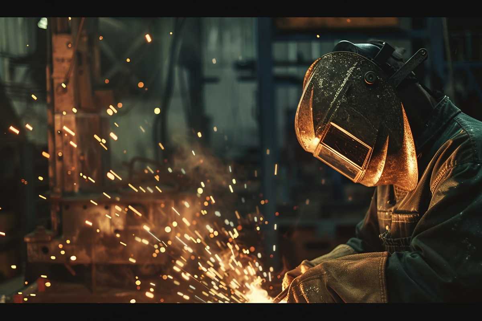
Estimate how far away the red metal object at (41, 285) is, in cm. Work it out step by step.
Endpoints: (41, 277), (40, 292)
True size ≈ 12.9 cm
Apparent size = sqrt((41 - 40)^2 + (292 - 277)^2) = 15 px
Focal length ≈ 430 px
Distance from the camera = focal length * true size / apparent size = 430 * 12.9 / 15 = 369.8 cm
